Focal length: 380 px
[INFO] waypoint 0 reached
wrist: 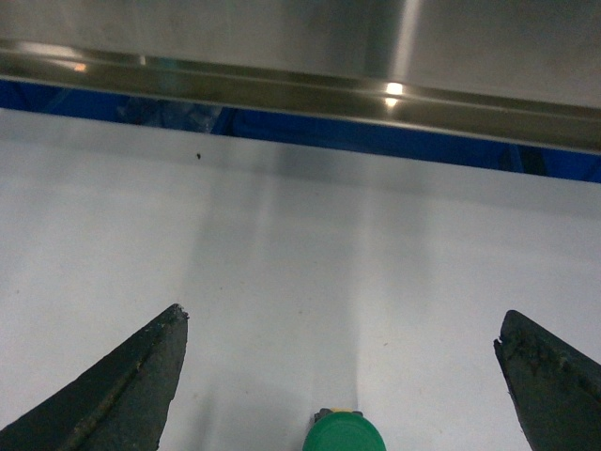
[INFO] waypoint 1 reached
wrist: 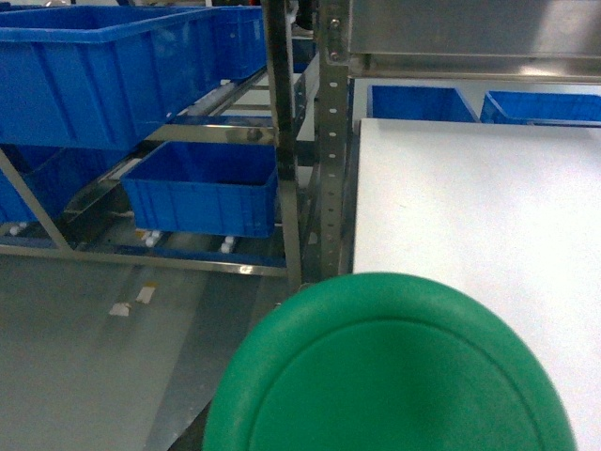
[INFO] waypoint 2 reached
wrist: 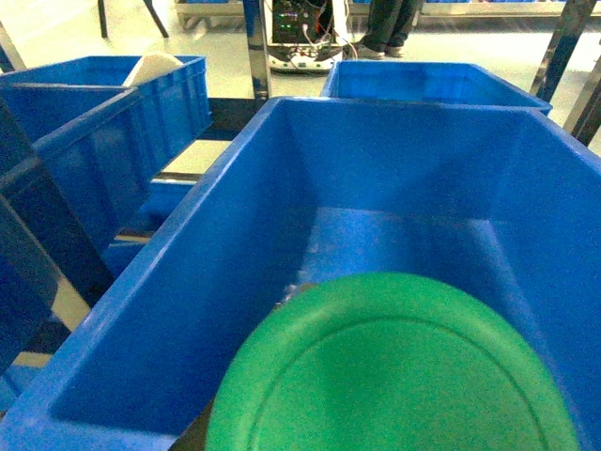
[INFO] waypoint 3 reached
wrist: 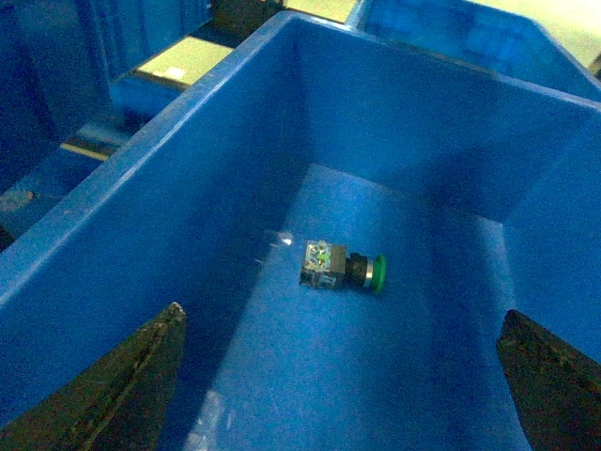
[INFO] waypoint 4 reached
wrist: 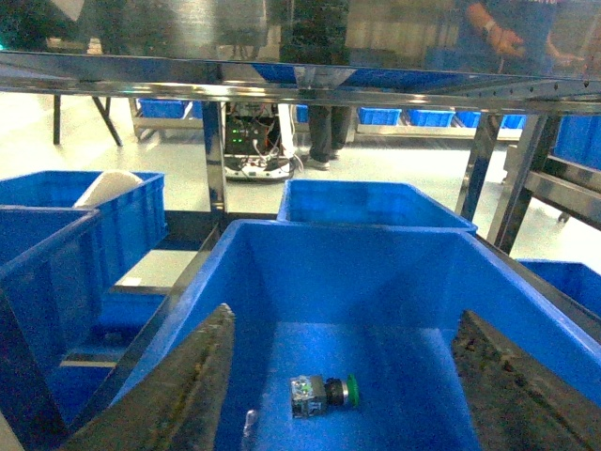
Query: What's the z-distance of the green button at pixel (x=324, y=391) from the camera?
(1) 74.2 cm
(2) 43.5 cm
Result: (2)
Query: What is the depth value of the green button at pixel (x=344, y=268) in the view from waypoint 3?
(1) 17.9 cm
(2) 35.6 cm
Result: (2)
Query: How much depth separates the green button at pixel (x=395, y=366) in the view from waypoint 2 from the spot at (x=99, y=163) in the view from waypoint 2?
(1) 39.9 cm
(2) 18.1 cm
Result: (1)
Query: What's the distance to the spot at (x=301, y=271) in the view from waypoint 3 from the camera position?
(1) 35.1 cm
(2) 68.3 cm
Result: (1)
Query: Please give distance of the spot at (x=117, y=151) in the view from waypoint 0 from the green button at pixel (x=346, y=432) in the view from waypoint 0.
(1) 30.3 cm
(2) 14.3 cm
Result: (1)
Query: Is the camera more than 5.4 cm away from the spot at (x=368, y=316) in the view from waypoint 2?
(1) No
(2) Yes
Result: (2)
